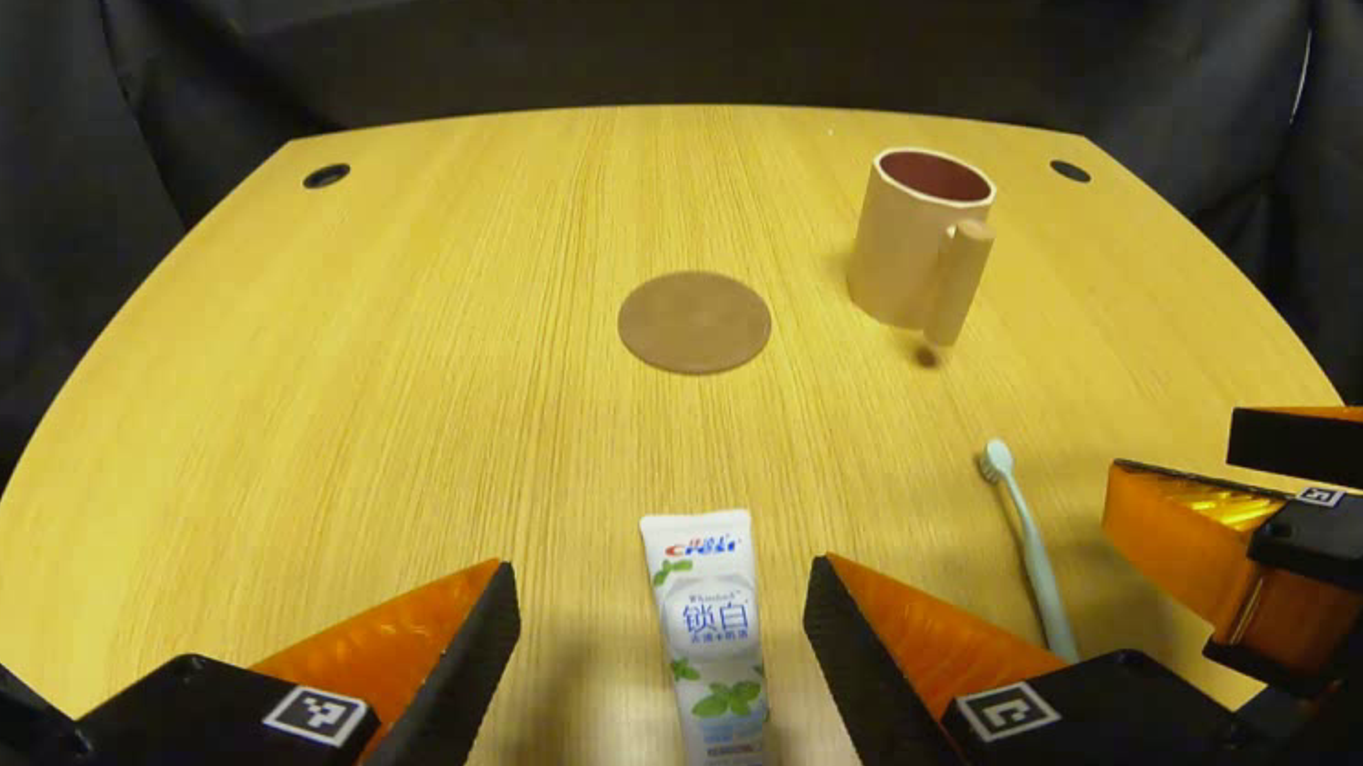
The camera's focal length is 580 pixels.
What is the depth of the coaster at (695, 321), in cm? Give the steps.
Real size: about 8.4 cm
Edge pixels: (618, 322), (772, 322)
Apparent size = 772 - 618 = 154 px
Depth = focal length * real size / apparent size = 580 * 8.4 / 154 = 31.6 cm
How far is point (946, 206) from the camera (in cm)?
26.1
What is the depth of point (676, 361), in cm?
29.0
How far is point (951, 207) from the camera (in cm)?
26.0
